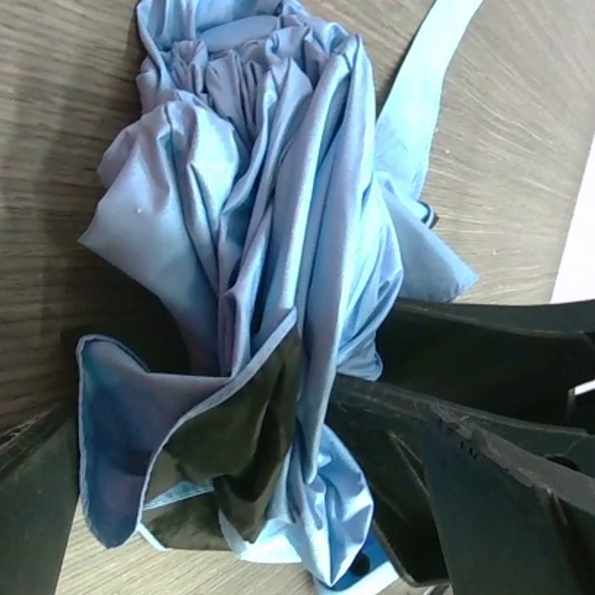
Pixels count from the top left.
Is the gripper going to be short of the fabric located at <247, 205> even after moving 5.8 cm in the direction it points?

no

